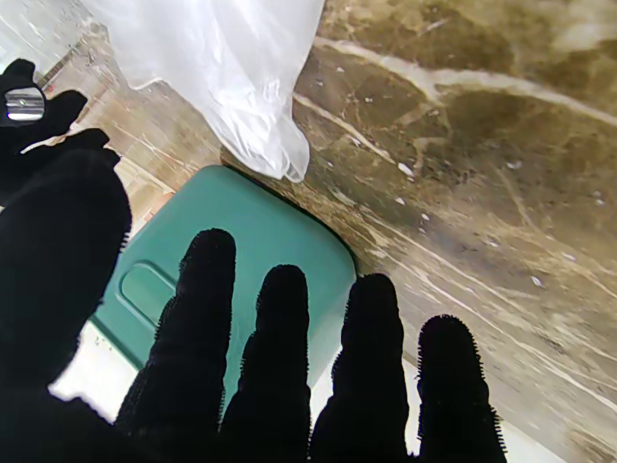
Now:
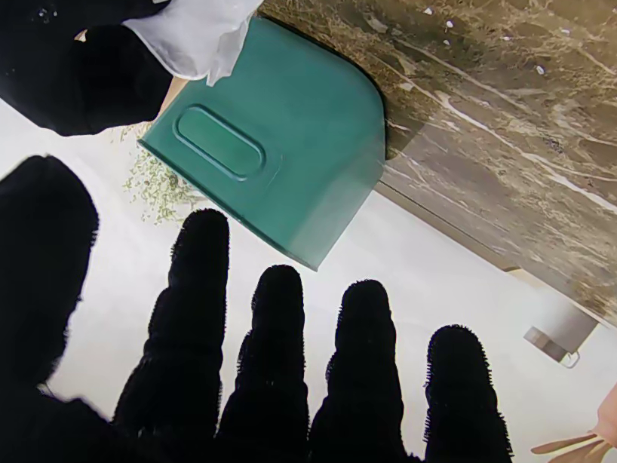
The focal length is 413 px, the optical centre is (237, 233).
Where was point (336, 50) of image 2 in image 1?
[301, 207]
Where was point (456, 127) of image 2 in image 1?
[437, 300]
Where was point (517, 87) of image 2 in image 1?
[507, 287]
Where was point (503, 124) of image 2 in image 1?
[491, 312]
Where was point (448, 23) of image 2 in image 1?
[423, 216]
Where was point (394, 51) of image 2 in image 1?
[364, 223]
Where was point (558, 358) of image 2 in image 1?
out of view
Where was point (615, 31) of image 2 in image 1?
out of view
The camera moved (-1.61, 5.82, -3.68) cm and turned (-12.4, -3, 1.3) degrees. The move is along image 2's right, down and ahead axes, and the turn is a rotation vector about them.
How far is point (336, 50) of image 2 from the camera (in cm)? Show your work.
Same point in image 1: (301, 207)
Lens distortion: small
Corrected for the turn = (301, 207) rotated by (12.4, 3, -1.3) degrees = (325, 112)
Shift in y = 112 − 50 = 62 px
Pixels from centre = 112 − 233 = -121 px
Depth = (focal length × move down − pixels from centre × move ahead) / shift = (413 × 5.82 − (-121) × (-3.68)) / 62 = (2403.66 − 445.28) / 62 = 1958.38 / 62 = 31.6 cm
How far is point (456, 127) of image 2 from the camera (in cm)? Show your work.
Same point in image 1: (437, 300)
Lens distortion: small
Corrected for the turn = (437, 300) rotated by (12.4, 3, -1.3) degrees = (463, 206)
Shift in y = 206 − 127 = 79 px
Pixels from centre = 206 − 233 = -27 px
Depth = (focal length × move down − pixels from centre × move ahead) / shift = (413 × 5.82 − (-27) × (-3.68)) / 79 = (2403.66 − 99.36) / 79 = 2304.3 / 79 = 29.2 cm
